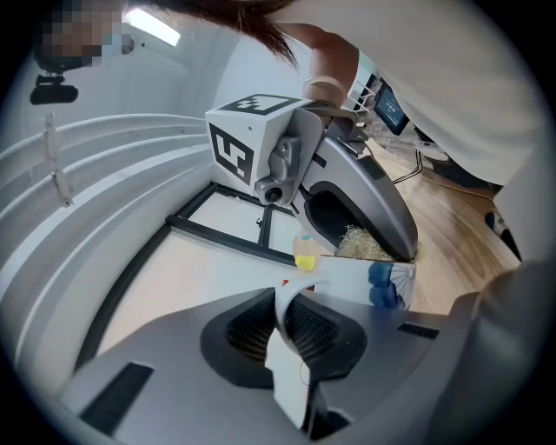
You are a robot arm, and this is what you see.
straight-line distance the spot at pixel (254, 286) to the spot at pixel (281, 274) (cm):
27.1
the spot at pixel (379, 224) distance from the spot at pixel (286, 275) (cm):
111.9
depth at the spot at pixel (346, 199) (cm):
10.0
